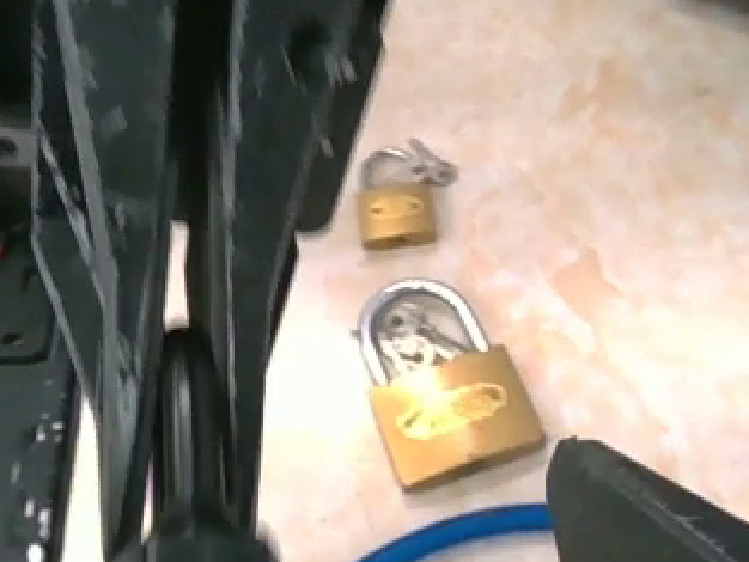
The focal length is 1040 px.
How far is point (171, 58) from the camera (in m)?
0.149
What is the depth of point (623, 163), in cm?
52.8
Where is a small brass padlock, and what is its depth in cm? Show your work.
Position in the image: (408, 178)
Opposite edges: (360, 196), (436, 196)
Size in the image = 436 − 360 = 76 px
Physical size ≈ 3.8 cm
Depth = focal length × physical size ÷ size in the image = 1040 × 3.8 ÷ 76 = 52.0 cm
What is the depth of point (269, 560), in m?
0.132
